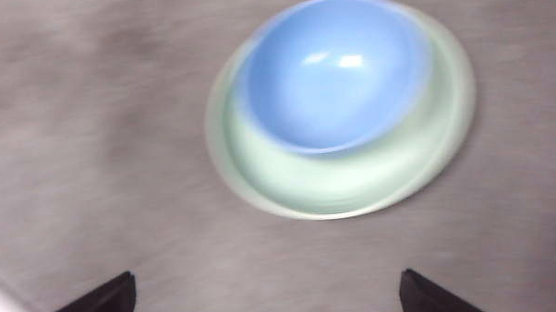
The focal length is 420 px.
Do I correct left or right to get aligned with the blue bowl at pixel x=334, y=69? The blue bowl? right.
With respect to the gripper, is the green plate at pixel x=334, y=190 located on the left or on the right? The green plate? right.
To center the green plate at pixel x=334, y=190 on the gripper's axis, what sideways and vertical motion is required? It's 5 cm right and 5 cm down in the gripper's frame.
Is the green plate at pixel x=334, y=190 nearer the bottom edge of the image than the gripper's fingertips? Nope.
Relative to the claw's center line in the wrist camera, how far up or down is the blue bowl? Estimate: 3 cm up.
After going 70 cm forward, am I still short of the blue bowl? Nope
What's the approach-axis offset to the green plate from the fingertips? That'd be 20 cm.
